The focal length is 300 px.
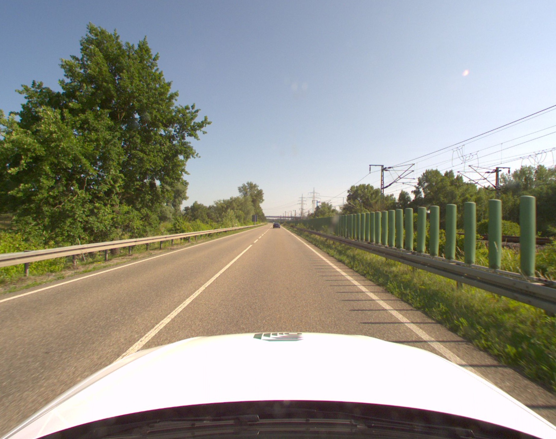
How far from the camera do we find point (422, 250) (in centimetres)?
784

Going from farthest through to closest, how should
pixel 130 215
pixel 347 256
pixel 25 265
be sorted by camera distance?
pixel 130 215, pixel 347 256, pixel 25 265

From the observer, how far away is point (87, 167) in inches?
511

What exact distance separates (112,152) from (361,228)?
12694 millimetres

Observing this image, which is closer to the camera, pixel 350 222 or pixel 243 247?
pixel 350 222

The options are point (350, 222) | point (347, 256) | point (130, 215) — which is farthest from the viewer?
point (130, 215)

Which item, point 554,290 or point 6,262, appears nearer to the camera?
point 554,290

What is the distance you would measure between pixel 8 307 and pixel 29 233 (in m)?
9.00

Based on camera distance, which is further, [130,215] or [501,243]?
[130,215]

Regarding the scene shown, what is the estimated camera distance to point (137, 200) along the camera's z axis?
765 inches

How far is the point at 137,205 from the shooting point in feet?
63.5

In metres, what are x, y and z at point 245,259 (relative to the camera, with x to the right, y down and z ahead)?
(-1.33, 1.62, 12.12)

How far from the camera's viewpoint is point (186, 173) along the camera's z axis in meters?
22.8

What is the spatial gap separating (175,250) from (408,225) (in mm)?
12130

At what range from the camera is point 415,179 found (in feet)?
110

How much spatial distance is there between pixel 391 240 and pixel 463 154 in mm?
19215

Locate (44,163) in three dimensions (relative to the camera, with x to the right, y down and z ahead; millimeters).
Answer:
(-10323, -2425, 13001)

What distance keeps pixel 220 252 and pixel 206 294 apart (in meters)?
9.02

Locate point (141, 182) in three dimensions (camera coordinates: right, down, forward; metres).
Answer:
(-9.84, -2.65, 21.36)

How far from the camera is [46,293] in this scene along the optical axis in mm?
6451

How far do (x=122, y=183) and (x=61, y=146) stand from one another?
13.9 ft

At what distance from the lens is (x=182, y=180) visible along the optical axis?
2006 cm

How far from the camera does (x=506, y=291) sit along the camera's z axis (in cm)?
443
